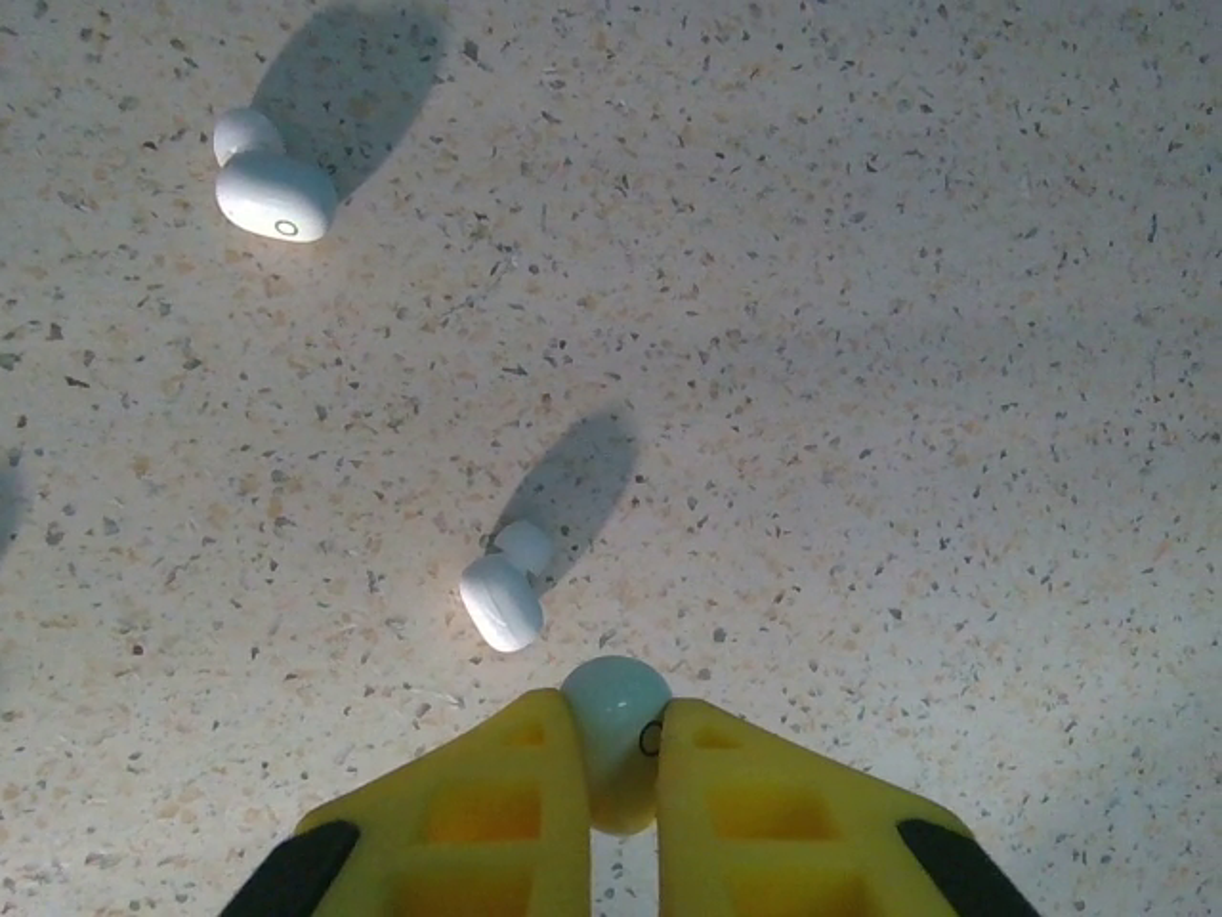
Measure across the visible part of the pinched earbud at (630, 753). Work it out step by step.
Real size ≈ 2.0 cm
Endpoints: (607, 655), (648, 824)
Size in the image = √((648 - 607)² + (824 - 655)²) = 174 px
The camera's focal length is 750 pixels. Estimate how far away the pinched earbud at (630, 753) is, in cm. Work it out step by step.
Depth = focal length · real size / size in the image = 750 · 2.0 / 174 = 8.6 cm
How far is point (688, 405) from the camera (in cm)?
17.7
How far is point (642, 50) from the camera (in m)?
0.168
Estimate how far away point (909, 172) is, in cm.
18.8
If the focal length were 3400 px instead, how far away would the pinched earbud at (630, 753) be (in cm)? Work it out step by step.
Depth = focal length · real size / size in the image = 3400 · 2.0 / 174 = 39.1 cm
